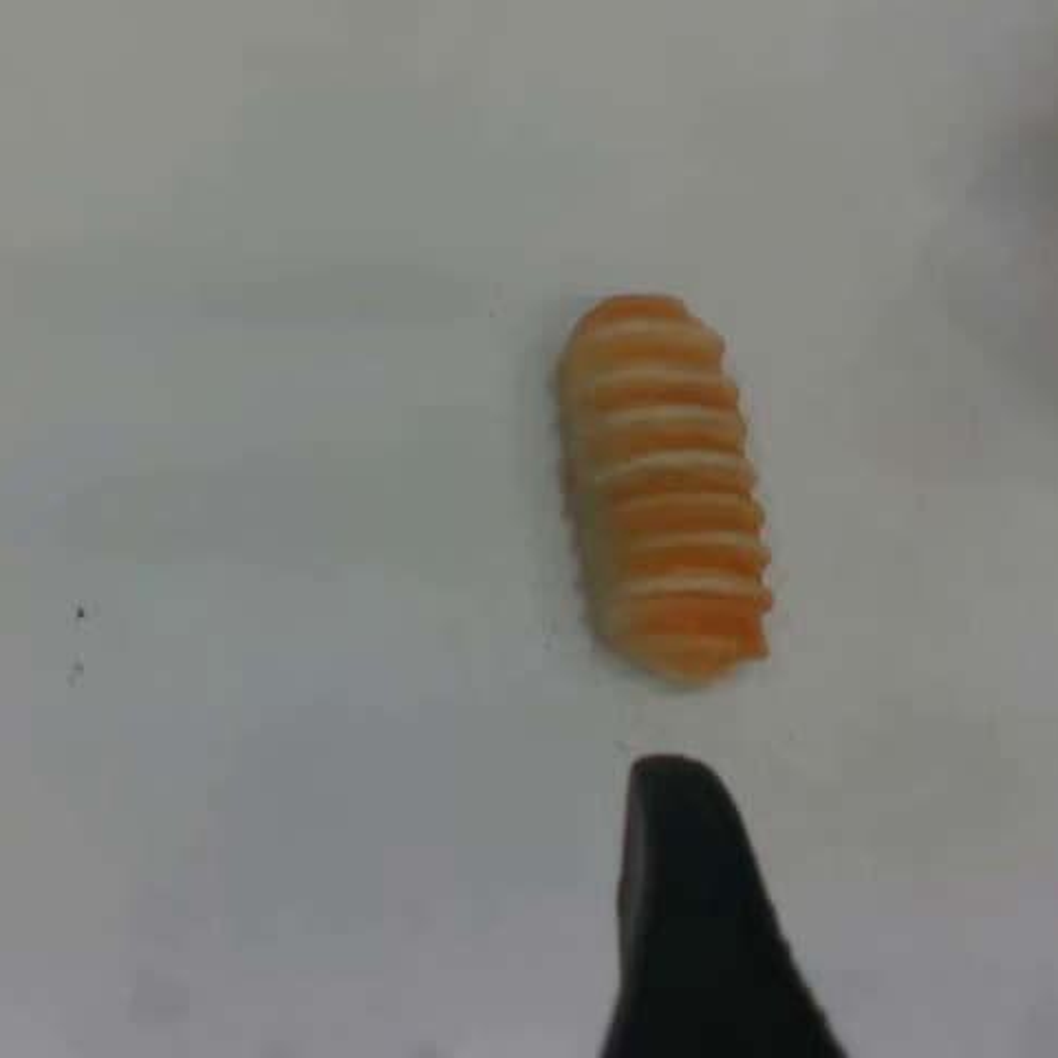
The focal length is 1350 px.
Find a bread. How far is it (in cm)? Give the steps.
Pixel: (664, 486)
Edge pixels: (626, 296), (697, 687)
Size in pixels = √((697 - 626)² + (687 - 296)²) = 397 px
Actual size ≈ 14.7 cm
Distance = focal length · actual size / size in pixels = 1350 · 14.7 / 397 = 50.0 cm
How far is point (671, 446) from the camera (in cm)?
47.0
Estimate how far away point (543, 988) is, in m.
0.436
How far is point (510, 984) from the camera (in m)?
0.436
